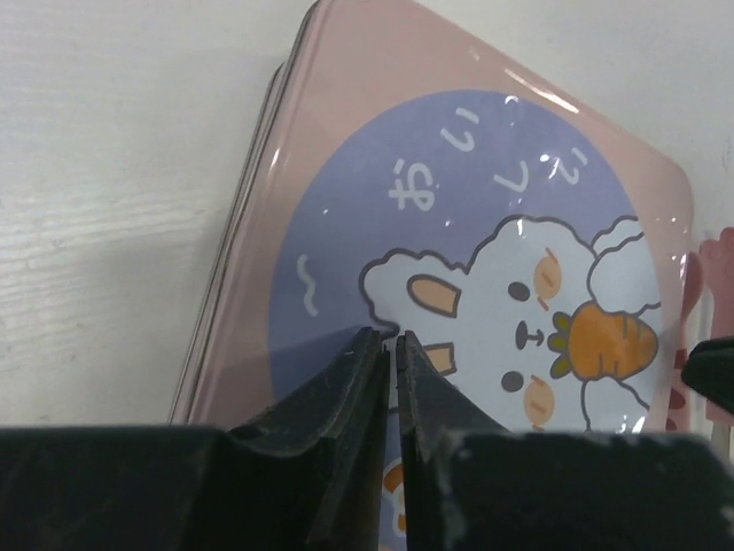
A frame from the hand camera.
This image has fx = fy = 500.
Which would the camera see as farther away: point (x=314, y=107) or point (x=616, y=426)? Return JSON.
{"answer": "point (x=616, y=426)"}
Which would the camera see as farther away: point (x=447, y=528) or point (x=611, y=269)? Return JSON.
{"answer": "point (x=611, y=269)"}
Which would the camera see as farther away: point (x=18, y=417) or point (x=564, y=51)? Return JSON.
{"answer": "point (x=564, y=51)"}
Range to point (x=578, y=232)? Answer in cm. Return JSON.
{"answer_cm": 18.7}
